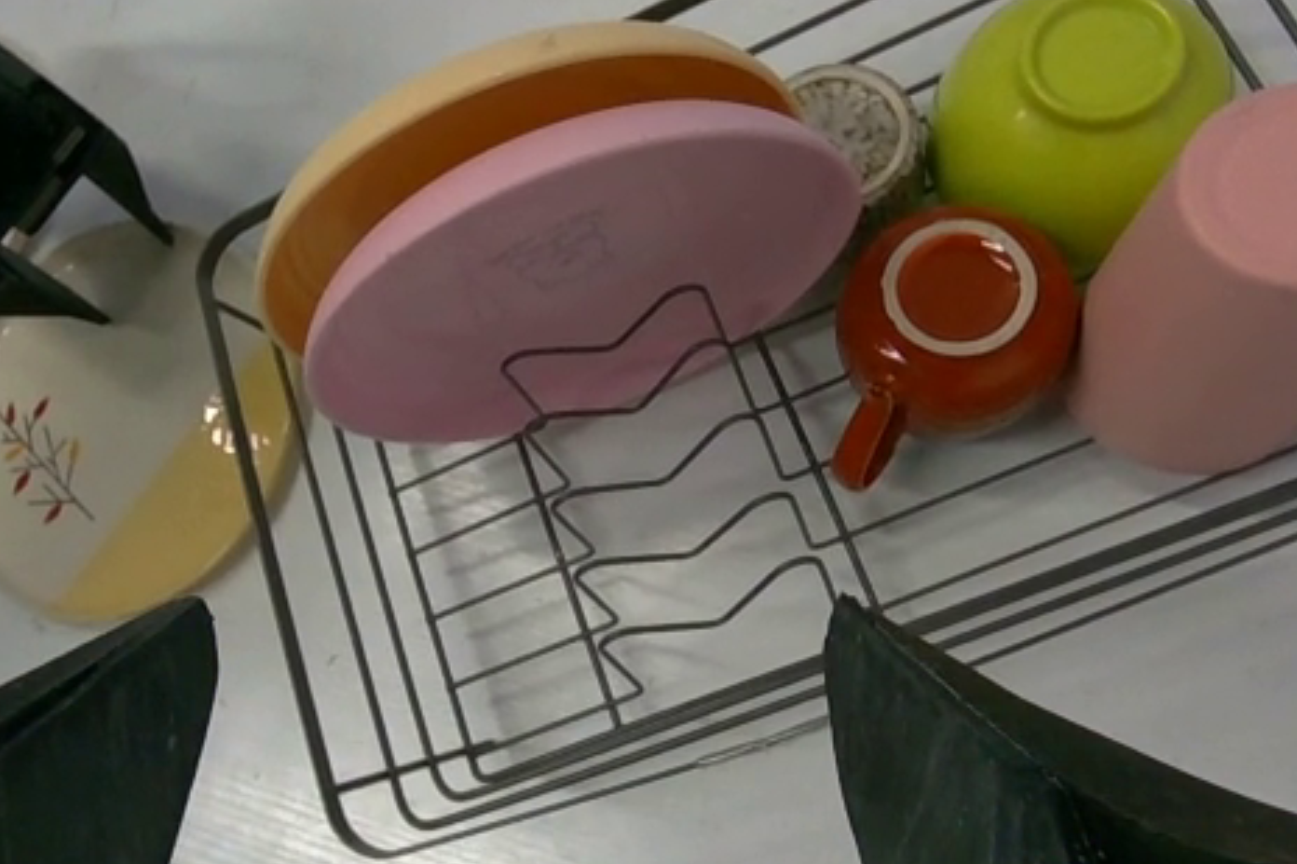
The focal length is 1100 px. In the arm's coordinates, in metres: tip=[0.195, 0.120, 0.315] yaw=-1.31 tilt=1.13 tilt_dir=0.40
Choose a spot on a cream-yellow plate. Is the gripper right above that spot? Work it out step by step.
Cream-yellow plate: at (535, 79)
Spot straight below the gripper: (770, 709)
Error right in the image ≈ -0.035 m
Error up in the image ≈ 0.161 m
Image right, in the arm's axes = (cos(yaw), sin(yaw)) = (cos(-1.31), sin(-1.31)) = (0.258, -0.966)
Image up, in the arm's axes = (-sin(yaw), cos(yaw)) = (0.966, 0.258)
Move = error right × image right + error up × image up = -0.035 × (0.258, -0.966) + 0.161 × (0.966, 0.258) = (0.146, 0.075) m
Goal = tip + move = (0.195, 0.120) + (0.146, 0.075) = (0.341, 0.195) m
Length of the move = √(0.146² + 0.075²) = 0.164 m
Lined up (within 0.02 m)? 0.164 ≥ 0.02, so no
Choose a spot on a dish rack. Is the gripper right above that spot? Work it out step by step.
Dish rack: at (582, 602)
Spot straight below the gripper: (770, 709)
Error right in the image ≈ -0.077 m
Error up in the image ≈ 0.045 m
Image right, in the arm's axes = (cos(yaw), sin(yaw)) = (cos(-1.31), sin(-1.31)) = (0.258, -0.966)
Image up, in the arm's axes = (-sin(yaw), cos(yaw)) = (0.966, 0.258)
Move = error right × image right + error up × image up = -0.077 × (0.258, -0.966) + 0.045 × (0.966, 0.258) = (0.024, 0.086) m
Goal = tip + move = (0.195, 0.120) + (0.024, 0.086) = (0.219, 0.206) m
Length of the move = √(0.024² + 0.086²) = 0.089 m
Lined up (within 0.02 m)? 0.089 ≥ 0.02, so no
